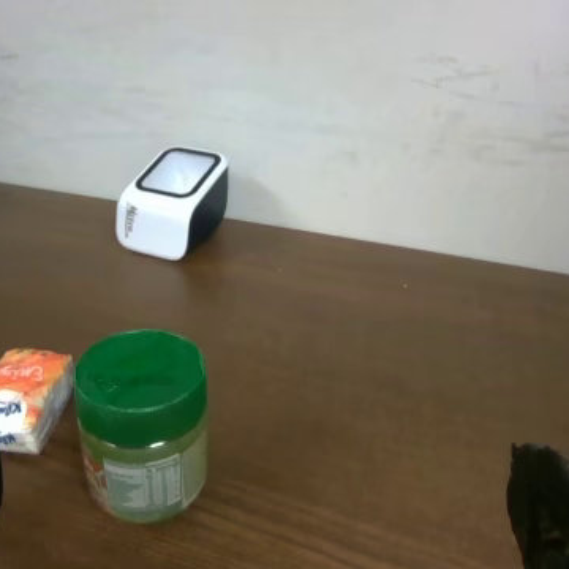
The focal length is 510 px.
From the camera's view, is the claim 'the orange-and-white packet seen at 13,408 is not right of the jar' mistaken?

no

Which edge should a side-to-side scan start from, right or left, if the orange-and-white packet seen at 13,408 is meant to come after the jar?

right

